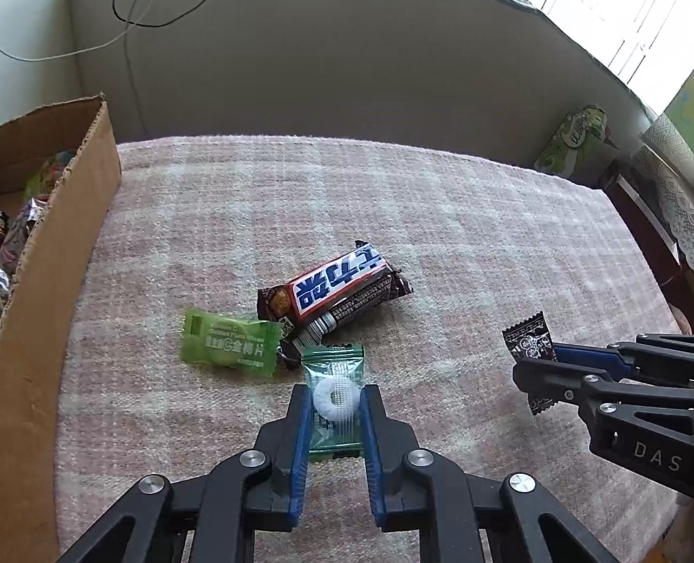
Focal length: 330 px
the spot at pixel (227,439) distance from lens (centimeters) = 12.5
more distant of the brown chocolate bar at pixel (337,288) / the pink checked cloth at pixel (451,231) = pink checked cloth
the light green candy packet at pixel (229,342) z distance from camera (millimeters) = 141
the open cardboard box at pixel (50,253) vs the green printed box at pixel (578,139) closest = open cardboard box
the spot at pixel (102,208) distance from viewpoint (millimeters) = 160
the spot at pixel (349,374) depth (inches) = 5.0
